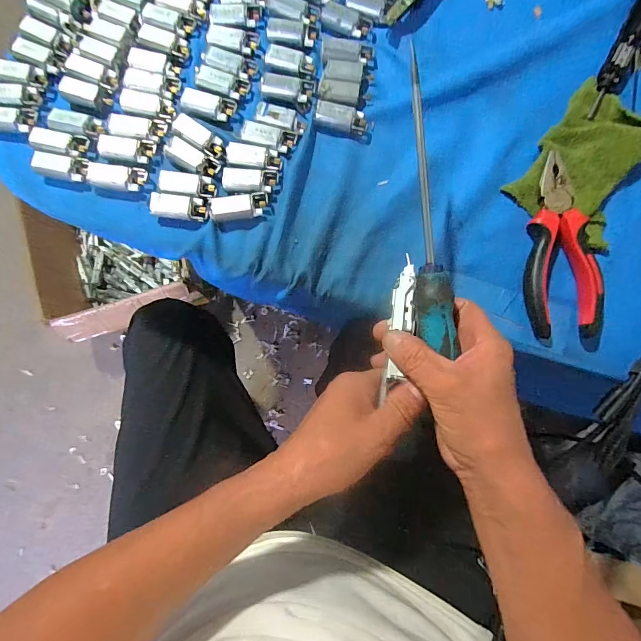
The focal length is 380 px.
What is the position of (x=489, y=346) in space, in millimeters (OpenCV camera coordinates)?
(115, 18, 259)

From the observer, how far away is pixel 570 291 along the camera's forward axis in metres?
0.33

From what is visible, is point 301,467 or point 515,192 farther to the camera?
point 515,192

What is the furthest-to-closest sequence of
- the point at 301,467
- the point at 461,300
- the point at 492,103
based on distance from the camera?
the point at 492,103 → the point at 461,300 → the point at 301,467

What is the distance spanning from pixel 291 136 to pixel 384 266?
0.460ft

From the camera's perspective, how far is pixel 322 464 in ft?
0.80

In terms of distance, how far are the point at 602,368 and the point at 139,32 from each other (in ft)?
1.63

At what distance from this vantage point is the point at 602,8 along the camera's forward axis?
1.190 feet

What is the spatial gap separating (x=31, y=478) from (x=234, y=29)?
3.426 ft

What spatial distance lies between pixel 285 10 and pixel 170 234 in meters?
0.23

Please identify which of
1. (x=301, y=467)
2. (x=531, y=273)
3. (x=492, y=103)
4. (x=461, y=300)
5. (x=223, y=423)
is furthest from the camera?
(x=223, y=423)

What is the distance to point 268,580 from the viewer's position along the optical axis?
1.143 feet

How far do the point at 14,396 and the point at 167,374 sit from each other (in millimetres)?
732

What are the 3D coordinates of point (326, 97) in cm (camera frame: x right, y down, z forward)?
(0.5, -19.7, 33.6)

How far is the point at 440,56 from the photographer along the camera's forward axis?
1.177ft

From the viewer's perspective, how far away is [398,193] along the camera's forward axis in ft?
1.10

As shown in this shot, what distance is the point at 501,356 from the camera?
258 millimetres

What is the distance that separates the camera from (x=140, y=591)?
233mm

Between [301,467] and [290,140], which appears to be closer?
[301,467]

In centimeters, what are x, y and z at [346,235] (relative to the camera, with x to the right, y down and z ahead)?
(2.3, -7.4, 33.1)

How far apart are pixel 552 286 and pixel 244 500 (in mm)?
299

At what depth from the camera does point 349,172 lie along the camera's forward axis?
0.34m
